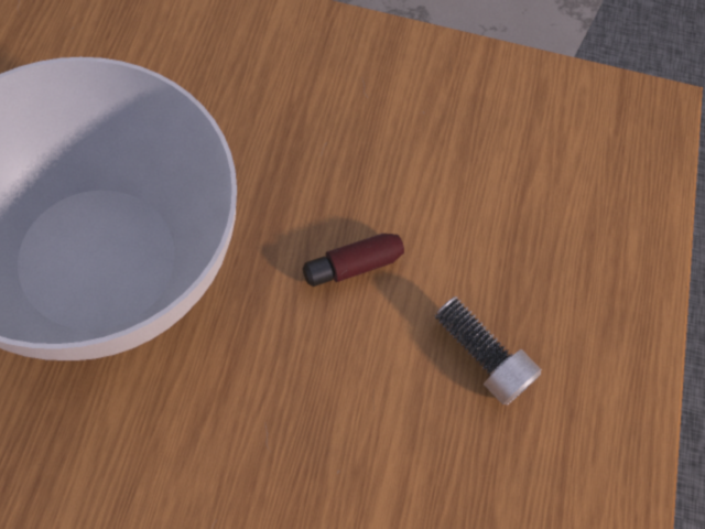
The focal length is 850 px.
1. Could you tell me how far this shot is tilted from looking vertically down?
26 deg
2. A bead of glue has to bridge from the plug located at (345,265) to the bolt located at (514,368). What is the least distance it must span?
3.5 cm
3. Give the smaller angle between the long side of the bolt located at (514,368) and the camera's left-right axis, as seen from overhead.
49 deg
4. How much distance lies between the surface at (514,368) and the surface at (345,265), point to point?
9.6 cm
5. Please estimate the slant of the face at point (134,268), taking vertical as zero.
90 deg
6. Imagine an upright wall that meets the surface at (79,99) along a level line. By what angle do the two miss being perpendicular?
74 deg
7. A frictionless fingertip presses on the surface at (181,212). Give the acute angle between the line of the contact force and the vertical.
49 deg
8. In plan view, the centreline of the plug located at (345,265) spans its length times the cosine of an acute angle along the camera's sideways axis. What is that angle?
23 deg
